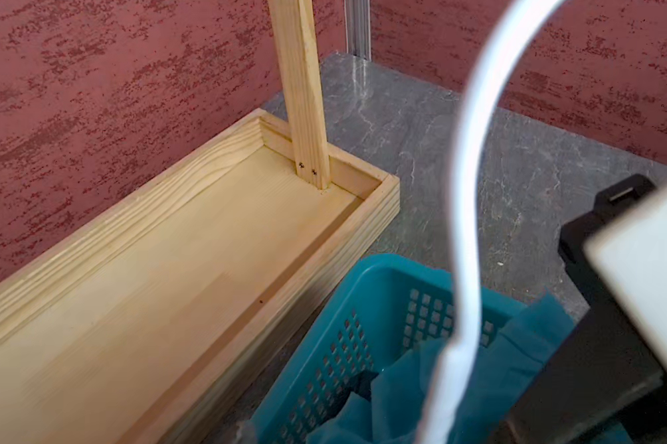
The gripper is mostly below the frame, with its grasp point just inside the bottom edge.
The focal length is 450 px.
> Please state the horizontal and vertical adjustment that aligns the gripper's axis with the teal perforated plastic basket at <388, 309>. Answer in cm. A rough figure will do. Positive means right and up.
1, -17
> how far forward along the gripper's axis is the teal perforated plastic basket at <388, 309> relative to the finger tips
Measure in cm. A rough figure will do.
24
